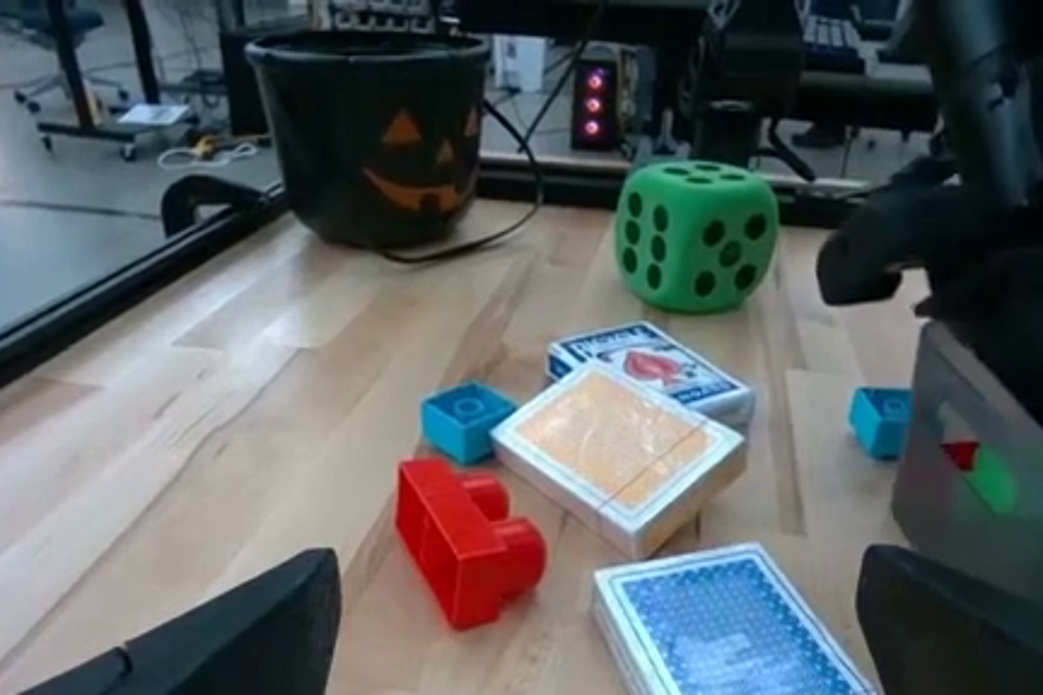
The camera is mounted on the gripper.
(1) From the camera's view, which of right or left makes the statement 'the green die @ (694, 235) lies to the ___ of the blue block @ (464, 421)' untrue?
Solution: Left
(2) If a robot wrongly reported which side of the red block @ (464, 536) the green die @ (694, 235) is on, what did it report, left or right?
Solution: Left
